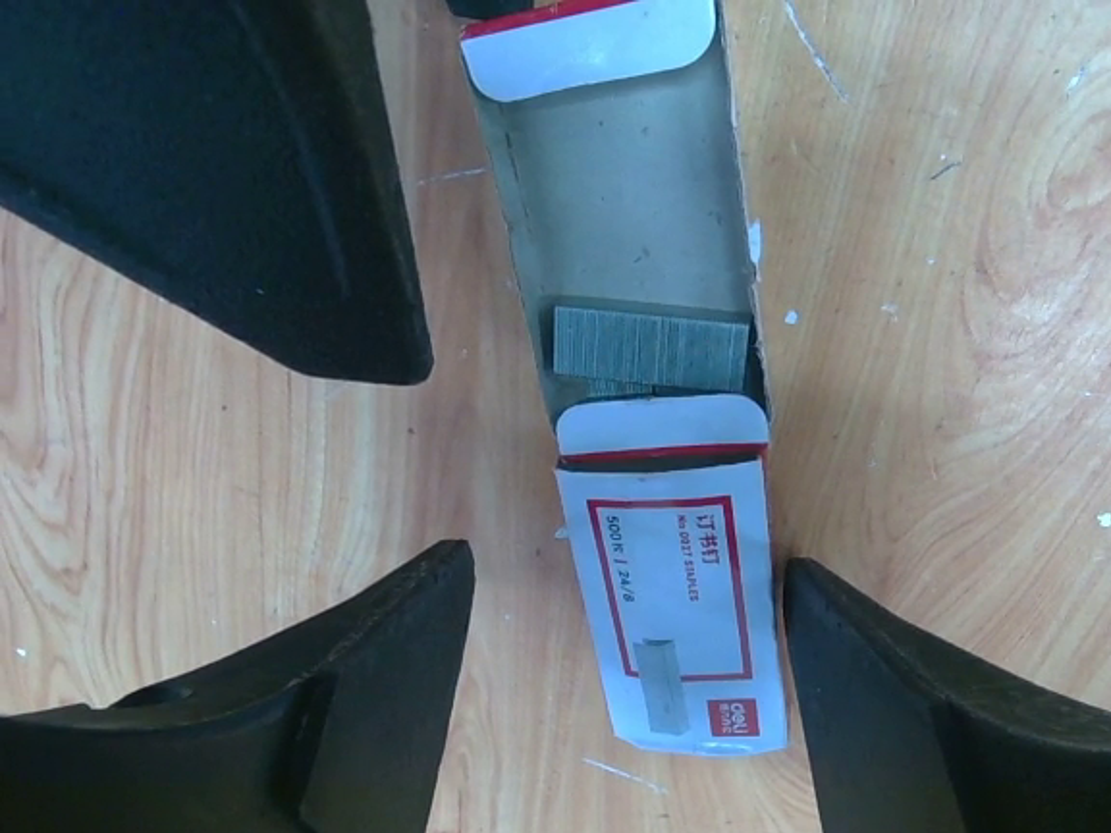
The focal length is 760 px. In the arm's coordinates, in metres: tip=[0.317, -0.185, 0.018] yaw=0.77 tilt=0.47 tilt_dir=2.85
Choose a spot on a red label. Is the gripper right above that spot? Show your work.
Red label: pixel (735, 718)
Going straight down, the gripper lands at: (625, 563)
Error right in the image ≈ 0.025 m
Error up in the image ≈ -0.032 m
Image right, in the arm's axes = (cos(yaw), sin(yaw)) = (cos(0.77), sin(0.77)) = (0.718, 0.696)
Image up, in the arm's axes = (-sin(yaw), cos(yaw)) = (-0.696, 0.718)
Move = error right × image right + error up × image up = 0.025 × (0.718, 0.696) + (-0.032) × (-0.696, 0.718) = (0.040, -0.006) m
New position = tip + move = (0.317, -0.185) + (0.040, -0.006) = (0.357, -0.191) m
Length of the move = √(0.040² + (-0.006)²) = 0.040 m
Lined up (within 0.02 m)? 0.040 ≥ 0.02, so no
